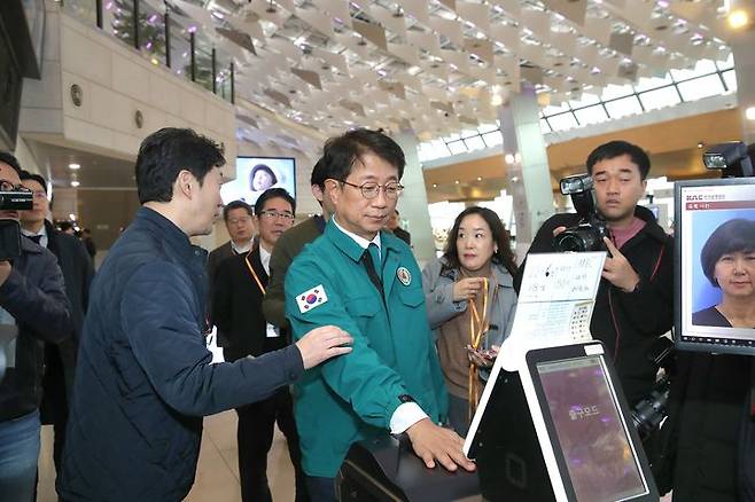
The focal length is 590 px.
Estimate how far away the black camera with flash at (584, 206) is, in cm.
165.0
